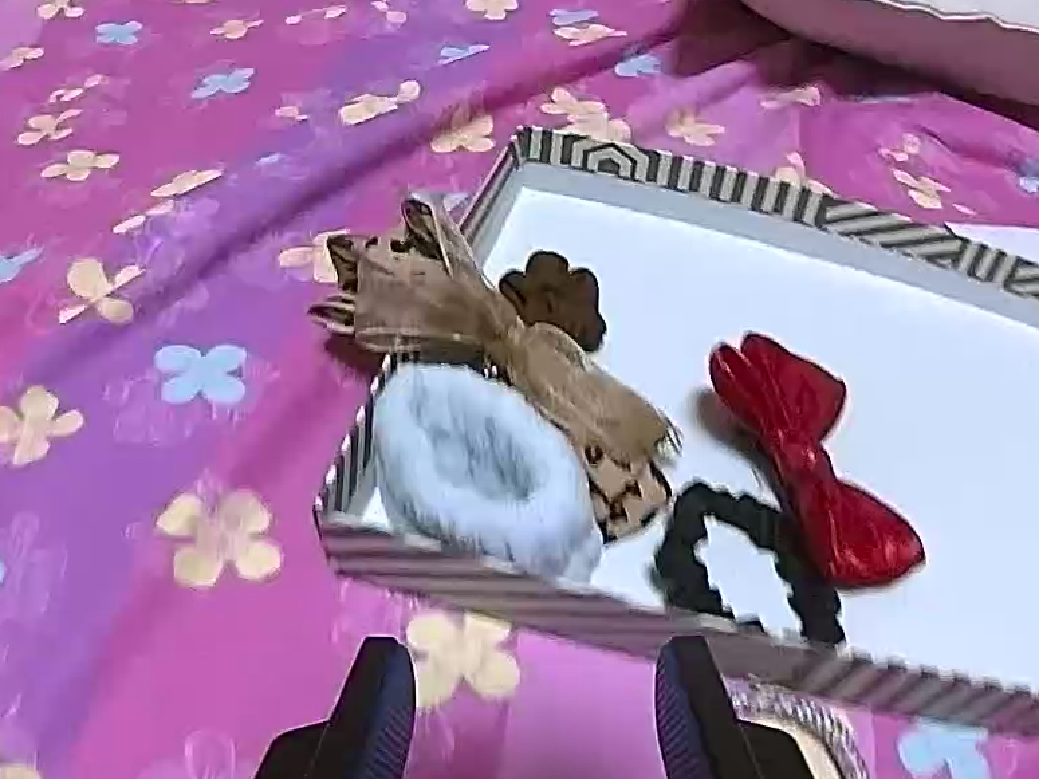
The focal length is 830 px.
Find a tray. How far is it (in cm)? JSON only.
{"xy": [1018, 416], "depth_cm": 32.8}
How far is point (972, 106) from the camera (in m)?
0.474
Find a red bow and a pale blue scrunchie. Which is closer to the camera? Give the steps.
Red bow: pixel (772, 392), depth ≈ 29.1 cm
Pale blue scrunchie: pixel (473, 471), depth ≈ 23.8 cm
Comparison: 23.8 < 29.1
Closer: pale blue scrunchie
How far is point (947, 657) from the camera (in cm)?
25.4
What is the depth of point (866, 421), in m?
0.318
